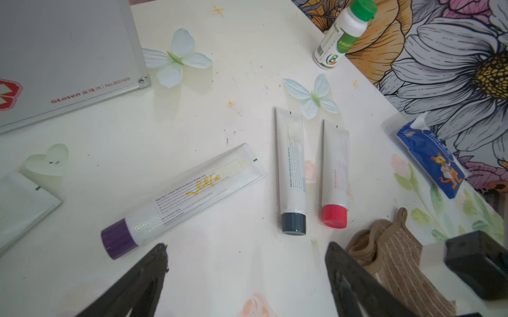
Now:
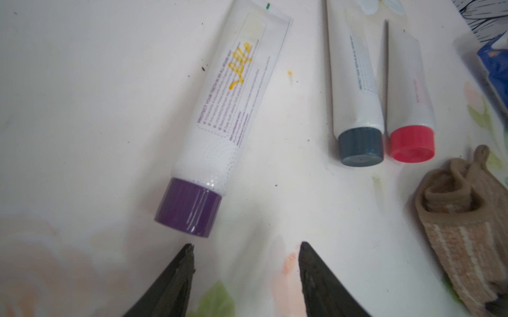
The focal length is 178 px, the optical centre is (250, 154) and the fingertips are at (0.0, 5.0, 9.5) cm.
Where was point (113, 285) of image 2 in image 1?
out of view
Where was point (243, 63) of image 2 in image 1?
[206, 184]
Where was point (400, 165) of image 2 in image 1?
[331, 229]
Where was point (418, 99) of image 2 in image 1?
[336, 185]
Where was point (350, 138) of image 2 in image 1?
[285, 219]
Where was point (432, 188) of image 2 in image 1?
[355, 246]
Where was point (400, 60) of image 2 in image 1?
[329, 153]
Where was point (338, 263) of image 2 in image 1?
[281, 307]
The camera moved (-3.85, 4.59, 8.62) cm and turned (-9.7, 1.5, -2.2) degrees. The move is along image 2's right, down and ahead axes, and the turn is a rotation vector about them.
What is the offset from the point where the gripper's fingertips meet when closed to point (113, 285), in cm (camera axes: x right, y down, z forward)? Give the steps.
Same point in image 1: out of view, so can't triangulate
Depth by eye ≈ 8.4 cm
Right of the camera ≈ -6.4 cm
Down from the camera ≈ 5.8 cm
Offset = (right, down, depth) − fingertips = (-6.4, 5.8, 8.4) − (0.0, 5.0, 9.5) = (-6.4, 0.8, -1.1) cm
Between the fingers? no
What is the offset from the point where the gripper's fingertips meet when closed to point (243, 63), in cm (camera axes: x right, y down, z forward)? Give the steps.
Same point in image 1: (206, 184)
Lens distortion: small, but non-square pixels can throw off triangulation
Depth by eye ≈ 11.2 cm
Right of the camera ≈ -0.5 cm
Down from the camera ≈ -5.4 cm
Offset = (right, down, depth) − fingertips = (-0.5, -5.4, 11.2) − (0.0, 5.0, 9.5) = (-0.5, -10.4, 1.7) cm
Between the fingers? no
